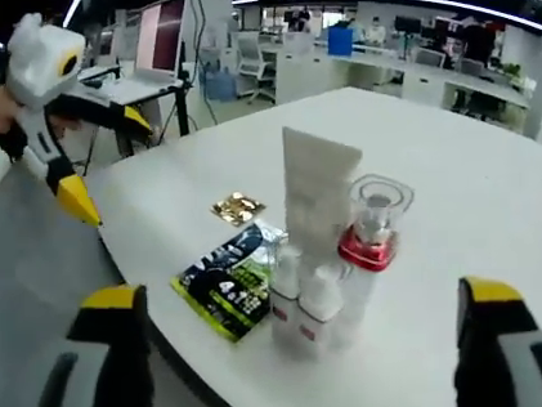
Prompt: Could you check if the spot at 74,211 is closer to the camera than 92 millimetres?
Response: Nope.

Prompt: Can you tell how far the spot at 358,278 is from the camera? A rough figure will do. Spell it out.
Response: One hundred sixty-nine millimetres.

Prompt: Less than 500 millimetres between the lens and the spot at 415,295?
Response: Yep.

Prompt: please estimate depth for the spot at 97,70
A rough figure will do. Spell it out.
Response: One thousand one hundred eighty-two millimetres.

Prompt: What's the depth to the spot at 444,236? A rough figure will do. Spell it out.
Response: Three hundred thirty-six millimetres.

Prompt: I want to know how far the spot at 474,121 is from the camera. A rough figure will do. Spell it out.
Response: Seven hundred ninety-one millimetres.

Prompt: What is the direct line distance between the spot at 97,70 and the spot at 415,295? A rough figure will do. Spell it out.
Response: One thousand seven hundred twelve millimetres.

